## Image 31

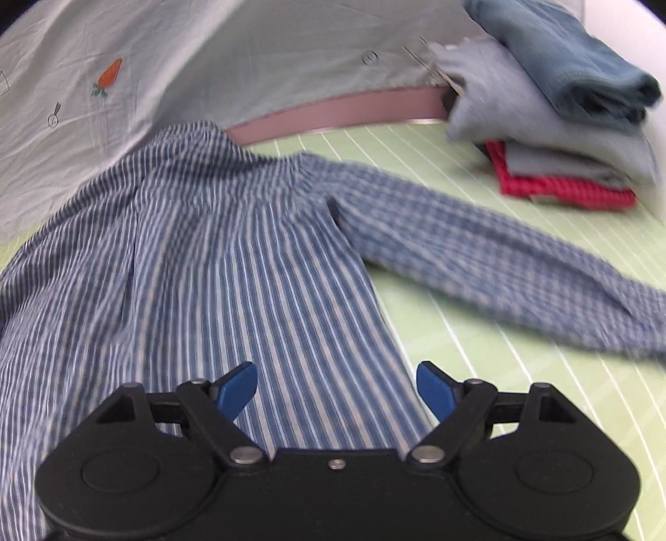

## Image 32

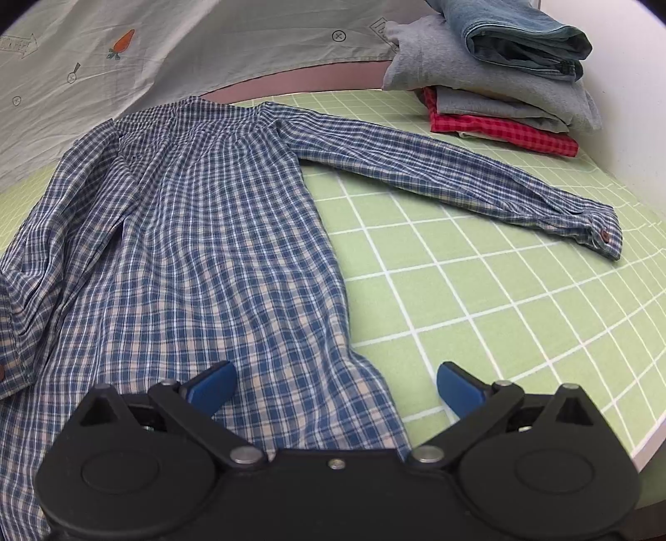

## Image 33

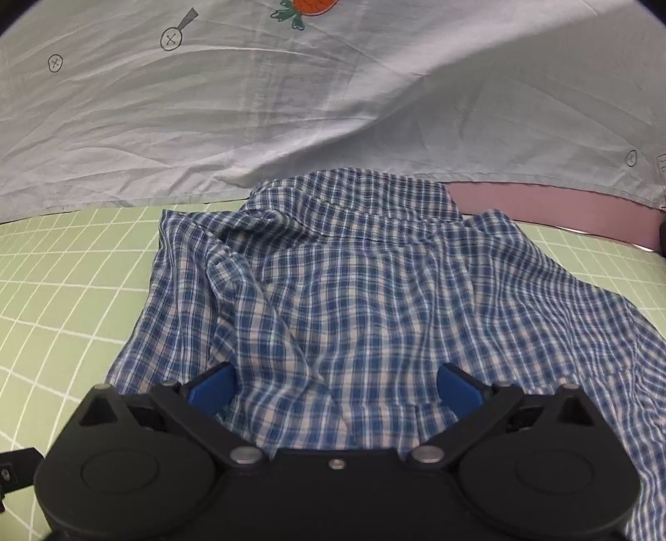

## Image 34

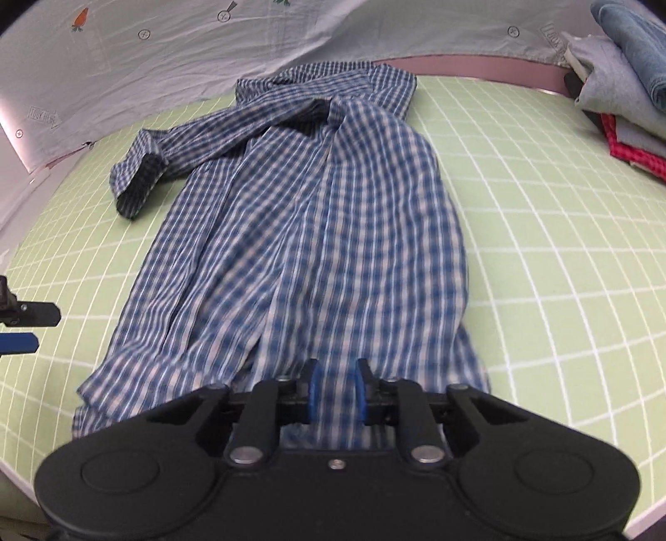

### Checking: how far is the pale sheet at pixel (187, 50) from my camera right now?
The pale sheet at pixel (187, 50) lies at roughly 17.0 in from the camera.

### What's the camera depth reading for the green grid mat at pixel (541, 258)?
The range from the camera to the green grid mat at pixel (541, 258) is 8.3 in.

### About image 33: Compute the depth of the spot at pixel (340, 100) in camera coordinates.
Measured from the camera, the spot at pixel (340, 100) is 9.1 in away.

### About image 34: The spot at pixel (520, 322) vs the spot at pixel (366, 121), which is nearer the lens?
Depth-wise, of the spot at pixel (520, 322) and the spot at pixel (366, 121), the nearer is the spot at pixel (520, 322).

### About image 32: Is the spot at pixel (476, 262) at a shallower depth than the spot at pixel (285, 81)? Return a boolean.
True

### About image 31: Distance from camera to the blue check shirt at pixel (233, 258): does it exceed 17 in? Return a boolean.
False

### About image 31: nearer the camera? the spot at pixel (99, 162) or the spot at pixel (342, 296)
Between the spot at pixel (99, 162) and the spot at pixel (342, 296), the one that comes first in depth is the spot at pixel (342, 296).

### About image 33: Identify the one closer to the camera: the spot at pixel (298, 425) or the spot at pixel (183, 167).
Looking at the spot at pixel (298, 425) and the spot at pixel (183, 167), what sits nearer the lens is the spot at pixel (298, 425).

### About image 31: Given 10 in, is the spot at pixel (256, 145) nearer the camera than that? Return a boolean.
False

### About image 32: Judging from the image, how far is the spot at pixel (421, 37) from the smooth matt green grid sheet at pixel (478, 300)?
The segment joining the spot at pixel (421, 37) and the smooth matt green grid sheet at pixel (478, 300) has a length of 14.6 in.

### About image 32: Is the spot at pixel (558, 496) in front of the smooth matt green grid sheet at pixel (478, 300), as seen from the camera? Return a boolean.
True

